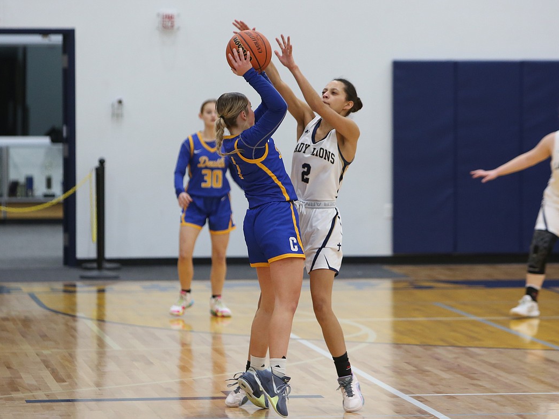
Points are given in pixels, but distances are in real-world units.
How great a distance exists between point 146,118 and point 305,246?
12.0 meters

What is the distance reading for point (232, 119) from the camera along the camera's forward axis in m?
8.42

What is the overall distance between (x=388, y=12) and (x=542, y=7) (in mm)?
2053

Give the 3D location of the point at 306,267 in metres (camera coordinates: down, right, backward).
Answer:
(0.29, 0.14, -8.62)

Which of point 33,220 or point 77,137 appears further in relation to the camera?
point 33,220

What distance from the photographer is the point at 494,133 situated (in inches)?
843

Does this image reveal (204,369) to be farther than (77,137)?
No

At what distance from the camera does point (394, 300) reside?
16042 millimetres

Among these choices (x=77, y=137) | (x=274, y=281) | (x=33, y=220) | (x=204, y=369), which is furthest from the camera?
(x=33, y=220)

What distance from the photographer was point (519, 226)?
847 inches

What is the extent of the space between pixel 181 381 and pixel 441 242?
471 inches

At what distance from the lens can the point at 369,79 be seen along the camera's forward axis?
21.1 m

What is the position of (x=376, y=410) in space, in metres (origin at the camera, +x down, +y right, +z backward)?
(1.01, 0.49, -8.59)

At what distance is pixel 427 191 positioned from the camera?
21.3m

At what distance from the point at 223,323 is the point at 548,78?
9.21m

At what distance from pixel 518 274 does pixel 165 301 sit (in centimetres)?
574

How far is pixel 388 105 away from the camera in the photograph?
838 inches

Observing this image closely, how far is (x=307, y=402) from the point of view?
8882 millimetres

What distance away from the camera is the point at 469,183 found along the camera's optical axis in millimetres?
21381

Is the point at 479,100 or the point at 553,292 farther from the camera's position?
the point at 479,100

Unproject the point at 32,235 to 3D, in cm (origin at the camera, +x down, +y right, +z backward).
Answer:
(42, -400, -2752)

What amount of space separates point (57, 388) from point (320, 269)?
1760 mm

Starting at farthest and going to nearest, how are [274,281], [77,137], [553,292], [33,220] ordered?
[33,220] > [77,137] > [553,292] > [274,281]
